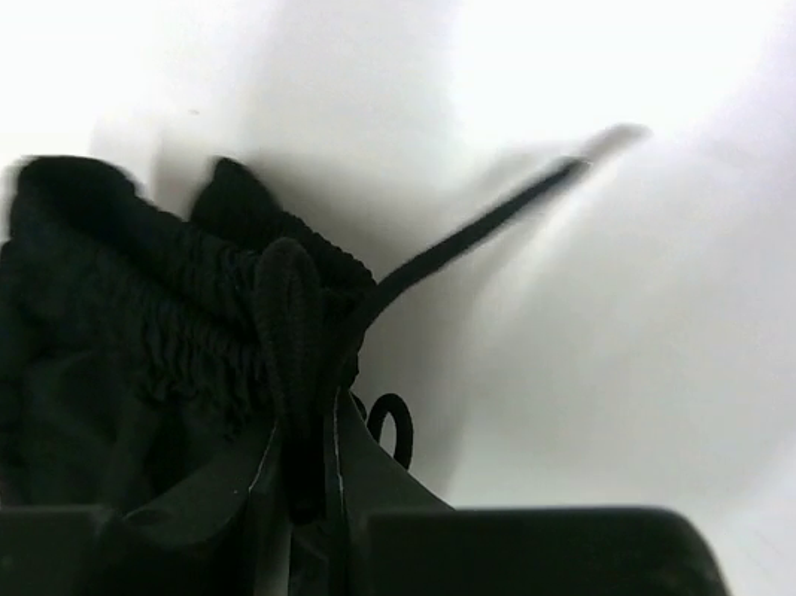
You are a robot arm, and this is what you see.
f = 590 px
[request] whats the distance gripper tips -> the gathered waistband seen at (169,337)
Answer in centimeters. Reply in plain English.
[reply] Around 5.3 centimeters to the gathered waistband seen at (169,337).
